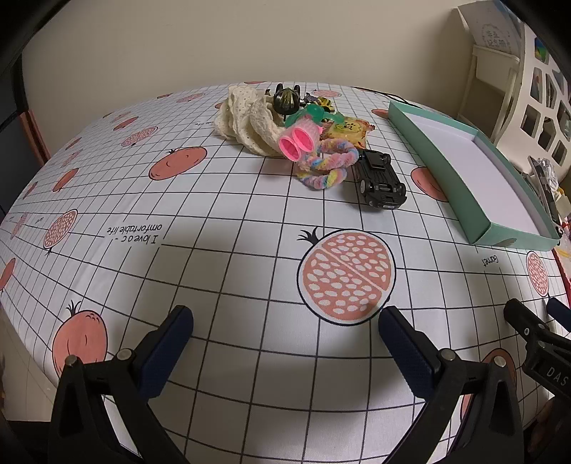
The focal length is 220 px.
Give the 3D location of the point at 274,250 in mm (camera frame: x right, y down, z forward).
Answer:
(-6, 3, 143)

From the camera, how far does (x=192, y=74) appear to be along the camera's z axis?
20.25 inches

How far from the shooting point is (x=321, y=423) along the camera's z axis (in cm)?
8.1

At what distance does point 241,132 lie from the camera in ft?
0.703

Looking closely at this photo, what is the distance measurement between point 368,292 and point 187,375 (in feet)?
0.377

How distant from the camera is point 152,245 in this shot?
0.148 m

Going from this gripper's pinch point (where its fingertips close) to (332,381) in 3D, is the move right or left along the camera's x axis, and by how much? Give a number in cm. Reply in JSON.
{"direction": "right", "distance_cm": 2.5}

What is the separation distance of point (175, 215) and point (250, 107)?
0.143 m

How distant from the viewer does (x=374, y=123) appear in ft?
0.939

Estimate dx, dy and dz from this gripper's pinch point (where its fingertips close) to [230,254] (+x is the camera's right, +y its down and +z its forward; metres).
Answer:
(-0.035, -0.029, 0.011)

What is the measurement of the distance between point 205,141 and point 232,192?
0.415 ft

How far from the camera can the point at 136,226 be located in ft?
0.526

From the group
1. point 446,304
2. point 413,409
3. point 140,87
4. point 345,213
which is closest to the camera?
point 413,409

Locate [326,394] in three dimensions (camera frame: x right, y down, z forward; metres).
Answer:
(0.021, 0.075, 0.090)

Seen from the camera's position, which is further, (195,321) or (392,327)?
(195,321)

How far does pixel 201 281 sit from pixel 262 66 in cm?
66.9

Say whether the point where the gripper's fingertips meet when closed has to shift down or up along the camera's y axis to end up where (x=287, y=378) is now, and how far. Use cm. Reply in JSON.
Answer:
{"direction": "down", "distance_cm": 3.2}

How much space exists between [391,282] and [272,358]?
0.282 ft

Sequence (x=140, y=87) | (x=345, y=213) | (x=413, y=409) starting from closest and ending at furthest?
(x=413, y=409) → (x=345, y=213) → (x=140, y=87)

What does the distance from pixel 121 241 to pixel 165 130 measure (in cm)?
24.3

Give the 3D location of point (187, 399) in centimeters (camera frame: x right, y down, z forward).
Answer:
(-5.1, 8.1, 8.7)

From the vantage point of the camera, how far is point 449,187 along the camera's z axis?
0.168m

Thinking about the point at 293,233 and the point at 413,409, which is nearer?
the point at 413,409

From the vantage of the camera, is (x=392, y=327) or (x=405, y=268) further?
(x=405, y=268)

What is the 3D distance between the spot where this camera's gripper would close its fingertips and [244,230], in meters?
0.059

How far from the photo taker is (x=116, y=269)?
13.4 cm

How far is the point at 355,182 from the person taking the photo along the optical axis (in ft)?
0.611
